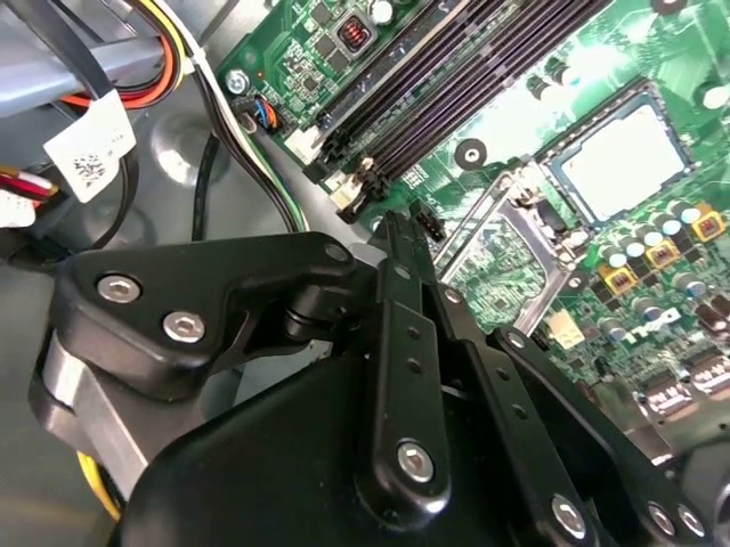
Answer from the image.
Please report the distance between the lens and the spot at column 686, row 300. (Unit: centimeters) 19.9
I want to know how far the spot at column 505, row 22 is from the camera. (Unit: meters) 0.140
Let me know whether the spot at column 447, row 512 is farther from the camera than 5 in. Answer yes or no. No
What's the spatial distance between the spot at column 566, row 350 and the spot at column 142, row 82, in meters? 0.205
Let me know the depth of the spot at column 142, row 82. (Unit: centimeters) 12.7
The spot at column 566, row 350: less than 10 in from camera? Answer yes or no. Yes
